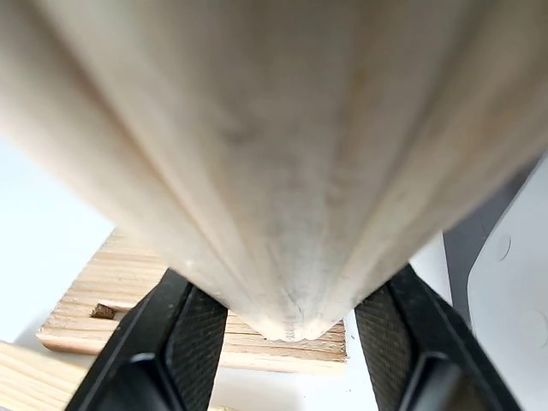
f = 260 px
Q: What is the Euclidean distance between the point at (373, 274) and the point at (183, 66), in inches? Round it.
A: 2 in
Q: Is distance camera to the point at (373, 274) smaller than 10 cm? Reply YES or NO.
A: YES
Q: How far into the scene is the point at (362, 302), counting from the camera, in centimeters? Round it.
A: 8 cm
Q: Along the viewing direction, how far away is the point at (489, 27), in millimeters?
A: 30 mm
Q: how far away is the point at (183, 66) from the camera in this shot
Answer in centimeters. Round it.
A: 3 cm
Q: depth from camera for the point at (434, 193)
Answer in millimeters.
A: 44 mm
